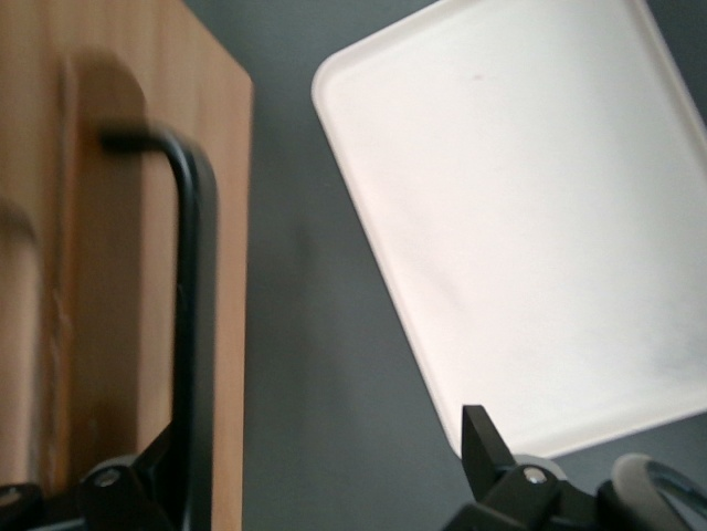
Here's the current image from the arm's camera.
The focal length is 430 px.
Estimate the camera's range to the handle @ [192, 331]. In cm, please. 11.4 centimetres
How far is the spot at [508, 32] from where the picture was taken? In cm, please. 35.5 centimetres
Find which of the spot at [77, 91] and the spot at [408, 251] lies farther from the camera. the spot at [408, 251]
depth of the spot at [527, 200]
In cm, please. 35.4 centimetres
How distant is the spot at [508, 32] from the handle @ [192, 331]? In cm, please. 36.4 centimetres
